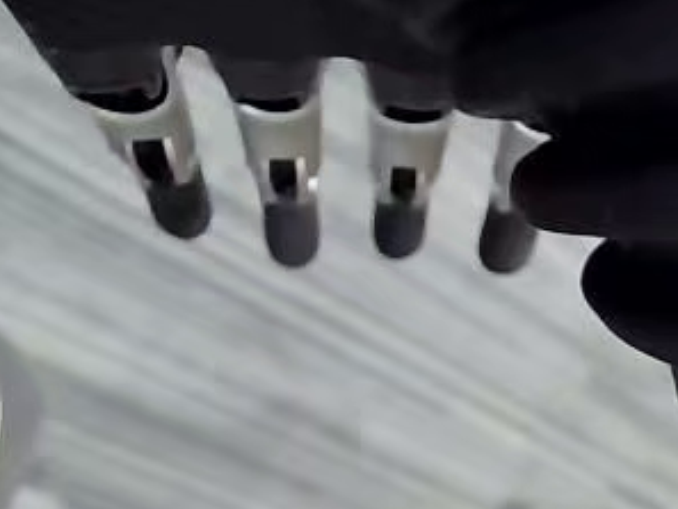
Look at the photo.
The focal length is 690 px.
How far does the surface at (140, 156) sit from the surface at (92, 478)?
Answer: 46.1 cm
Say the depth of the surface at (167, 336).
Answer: 58.4 cm
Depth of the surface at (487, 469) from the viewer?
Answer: 68.6 cm
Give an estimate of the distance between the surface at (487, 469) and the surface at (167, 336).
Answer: 35.1 cm
